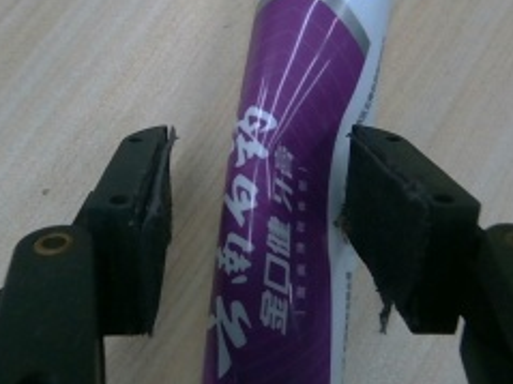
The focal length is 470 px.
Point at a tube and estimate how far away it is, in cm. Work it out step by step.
Position in the image: (305, 33)
Edge pixels: (236, 118), (348, 134)
Span in pixels = √((348 − 236)² + (134 − 118)²) = 113 px
Physical span ≈ 2.7 cm
Depth = focal length × physical span / span in pixels = 470 × 2.7 / 113 = 11.2 cm
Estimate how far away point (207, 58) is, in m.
0.129
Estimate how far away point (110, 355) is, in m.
0.116
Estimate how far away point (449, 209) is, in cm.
6.7
